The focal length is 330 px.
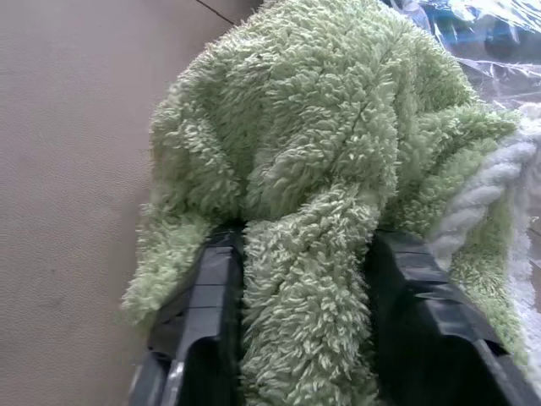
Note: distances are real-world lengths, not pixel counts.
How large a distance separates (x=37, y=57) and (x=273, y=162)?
107 millimetres

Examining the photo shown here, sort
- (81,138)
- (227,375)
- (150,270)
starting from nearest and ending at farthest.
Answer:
(227,375)
(150,270)
(81,138)

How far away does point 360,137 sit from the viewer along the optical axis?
0.244 feet

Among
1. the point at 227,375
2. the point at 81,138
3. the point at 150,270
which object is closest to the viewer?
the point at 227,375

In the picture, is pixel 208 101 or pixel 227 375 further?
pixel 208 101

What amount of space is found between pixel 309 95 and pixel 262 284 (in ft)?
0.146

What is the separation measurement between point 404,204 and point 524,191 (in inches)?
1.23

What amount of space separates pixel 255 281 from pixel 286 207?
0.019 metres

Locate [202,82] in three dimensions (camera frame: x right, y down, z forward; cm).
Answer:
(-1.6, -3.1, 8.6)

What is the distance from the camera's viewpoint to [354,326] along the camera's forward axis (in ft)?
0.211

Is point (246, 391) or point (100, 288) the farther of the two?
point (100, 288)

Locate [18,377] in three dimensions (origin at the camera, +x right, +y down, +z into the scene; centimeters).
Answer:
(-7.0, 4.9, 9.3)

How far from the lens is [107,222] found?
0.378ft

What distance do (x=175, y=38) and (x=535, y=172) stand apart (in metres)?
0.142

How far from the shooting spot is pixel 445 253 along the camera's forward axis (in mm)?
82

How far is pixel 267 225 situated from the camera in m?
0.080

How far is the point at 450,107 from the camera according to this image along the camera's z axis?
0.095m

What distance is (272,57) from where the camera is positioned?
80 millimetres

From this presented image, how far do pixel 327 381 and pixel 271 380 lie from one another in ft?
0.034

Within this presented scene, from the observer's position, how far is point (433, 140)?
8.7 cm

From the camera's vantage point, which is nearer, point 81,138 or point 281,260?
point 281,260

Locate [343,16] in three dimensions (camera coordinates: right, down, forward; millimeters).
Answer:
(19, -47, 83)

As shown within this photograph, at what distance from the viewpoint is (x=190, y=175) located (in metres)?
0.088
